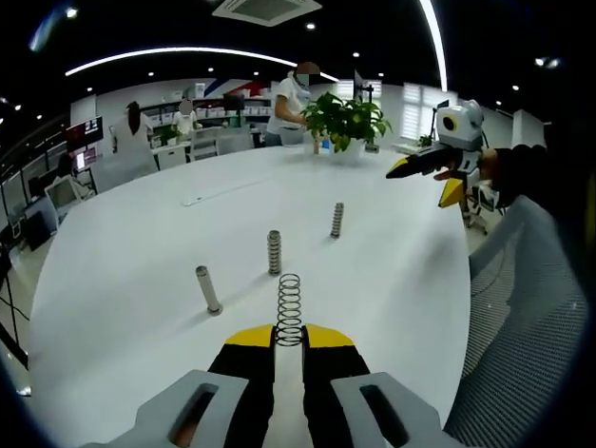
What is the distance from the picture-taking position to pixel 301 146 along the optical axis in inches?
55.77

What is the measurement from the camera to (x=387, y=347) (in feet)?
0.505

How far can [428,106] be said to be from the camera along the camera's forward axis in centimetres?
356.5

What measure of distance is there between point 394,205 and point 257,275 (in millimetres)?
388

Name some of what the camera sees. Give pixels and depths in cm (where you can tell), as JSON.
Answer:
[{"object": "green plant", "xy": [347, 121], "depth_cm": 74.2}, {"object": "spring", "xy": [289, 306]}, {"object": "bare pin", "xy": [209, 290], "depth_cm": 17.0}]

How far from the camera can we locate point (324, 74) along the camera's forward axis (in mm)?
4647

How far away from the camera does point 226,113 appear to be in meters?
4.586

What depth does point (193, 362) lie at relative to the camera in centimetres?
13.0

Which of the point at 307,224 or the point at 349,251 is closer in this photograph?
the point at 349,251

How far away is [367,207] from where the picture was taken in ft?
1.461

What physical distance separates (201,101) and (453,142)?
578.0cm

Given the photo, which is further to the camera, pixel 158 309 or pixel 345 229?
pixel 345 229

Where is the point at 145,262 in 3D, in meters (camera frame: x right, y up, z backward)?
(-0.236, -0.056, -0.243)

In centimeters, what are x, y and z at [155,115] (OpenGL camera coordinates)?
(-355.0, 280.1, -357.3)

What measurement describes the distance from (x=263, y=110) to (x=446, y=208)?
608.4 cm

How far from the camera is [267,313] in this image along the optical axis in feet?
0.631

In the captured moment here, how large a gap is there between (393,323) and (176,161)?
2966 millimetres

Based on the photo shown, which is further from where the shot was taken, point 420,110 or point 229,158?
point 420,110
